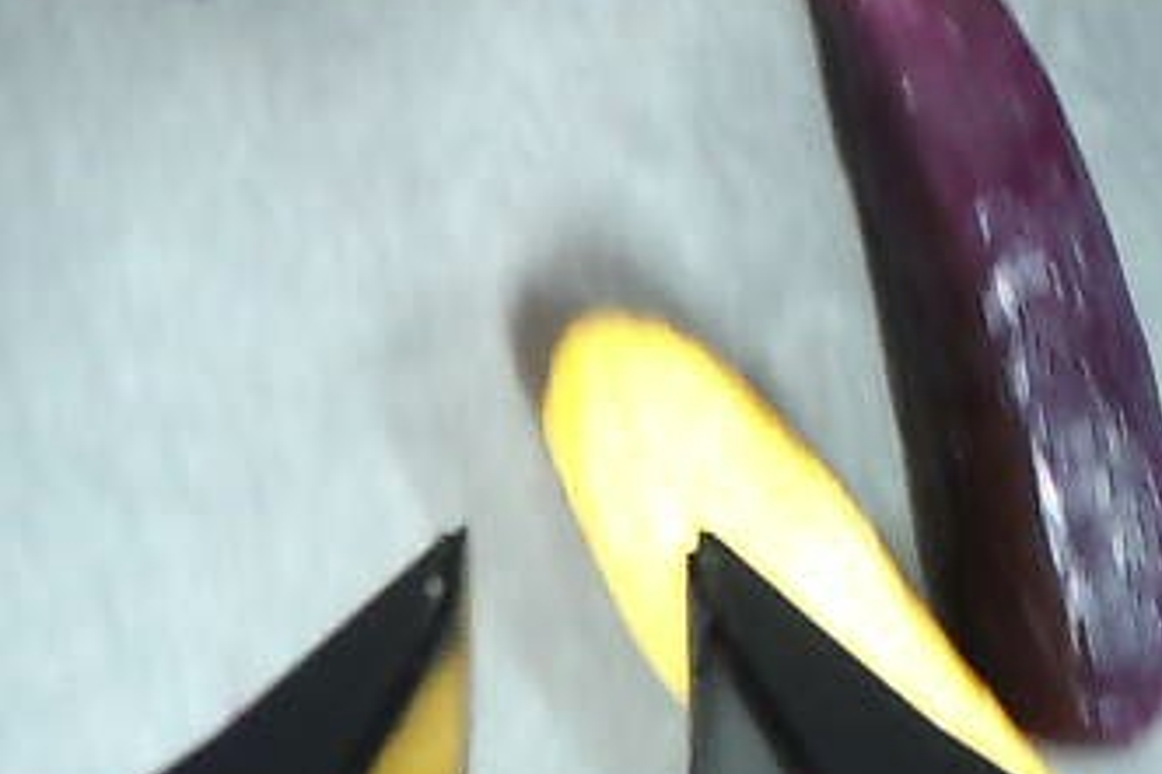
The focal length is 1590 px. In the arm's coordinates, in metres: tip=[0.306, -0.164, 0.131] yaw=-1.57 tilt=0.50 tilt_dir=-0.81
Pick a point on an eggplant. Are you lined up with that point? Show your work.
Eggplant: at (1037, 457)
Where the gripper would land: (302, 430)
Offset right in the image ≈ 0.111 m
Offset up in the image ≈ -0.007 m
Image right, in the arm's axes = (cos(yaw), sin(yaw)) = (cos(-1.57), sin(-1.57)) = (0.001, -1.000)
Image up, in the arm's axes = (-sin(yaw), cos(yaw)) = (1.000, 0.001)
Move = offset right * image right + offset up * image up = 0.111 * (0.001, -1.000) + (-0.007) * (1.000, 0.001) = (-0.007, -0.111) m
New position = tip + move = (0.306, -0.164) + (-0.007, -0.111) = (0.299, -0.275) m
Length of the move = sqrt((-0.007)^2 + (-0.111)^2) = 0.111 m
Lined up (within 0.02 m)? 0.111 >= 0.02, so no
